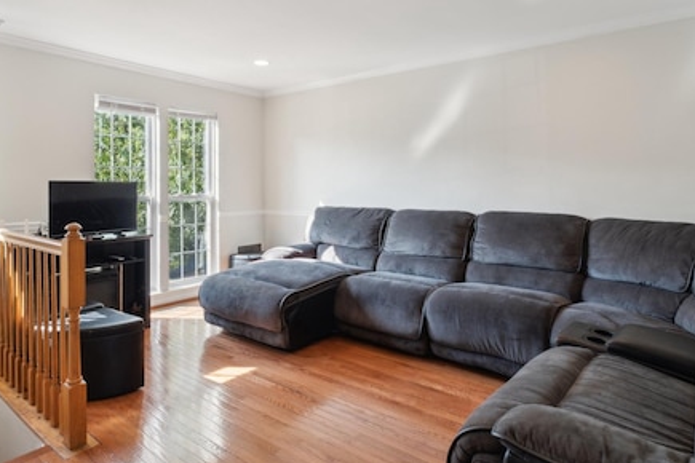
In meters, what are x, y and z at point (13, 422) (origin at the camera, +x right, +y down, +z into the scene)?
(-1.97, 1.11, 2.59)

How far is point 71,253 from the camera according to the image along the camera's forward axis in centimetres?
213

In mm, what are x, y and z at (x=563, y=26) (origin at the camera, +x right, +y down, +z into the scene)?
(1679, -1618, 3419)

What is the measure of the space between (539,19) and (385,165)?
1967 millimetres

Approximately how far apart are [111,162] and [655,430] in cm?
439

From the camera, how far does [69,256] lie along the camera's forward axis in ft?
6.99

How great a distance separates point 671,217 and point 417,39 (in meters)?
2.33

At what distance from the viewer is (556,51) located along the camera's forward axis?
363 centimetres

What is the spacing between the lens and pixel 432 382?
9.92 ft

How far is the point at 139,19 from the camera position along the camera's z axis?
9.80ft

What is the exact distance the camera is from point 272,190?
224 inches

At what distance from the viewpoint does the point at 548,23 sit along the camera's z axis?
3335 millimetres

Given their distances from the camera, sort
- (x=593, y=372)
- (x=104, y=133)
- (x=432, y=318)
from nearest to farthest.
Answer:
1. (x=593, y=372)
2. (x=432, y=318)
3. (x=104, y=133)

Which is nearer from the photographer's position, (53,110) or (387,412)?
(387,412)

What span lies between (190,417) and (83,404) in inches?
22.1

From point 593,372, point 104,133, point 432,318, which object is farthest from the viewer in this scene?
point 104,133

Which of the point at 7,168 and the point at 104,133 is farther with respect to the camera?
the point at 104,133

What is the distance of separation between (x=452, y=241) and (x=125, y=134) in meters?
3.33

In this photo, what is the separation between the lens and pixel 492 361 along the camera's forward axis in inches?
122

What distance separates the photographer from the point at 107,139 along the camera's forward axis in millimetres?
4088

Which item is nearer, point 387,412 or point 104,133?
point 387,412

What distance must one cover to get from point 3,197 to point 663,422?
4316 mm

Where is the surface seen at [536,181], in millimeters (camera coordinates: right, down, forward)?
(1593, -448, 3844)
